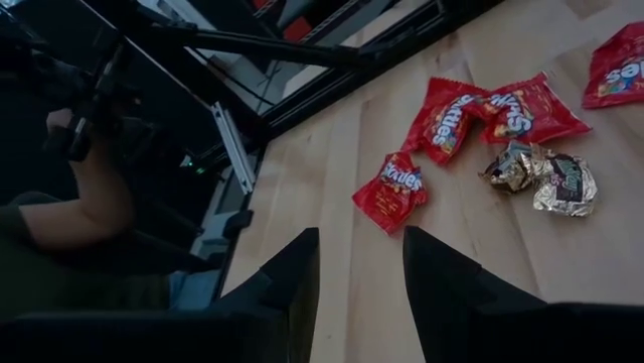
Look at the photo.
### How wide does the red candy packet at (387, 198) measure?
0.063 m

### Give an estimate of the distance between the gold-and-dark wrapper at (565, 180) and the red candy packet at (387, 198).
0.133 m

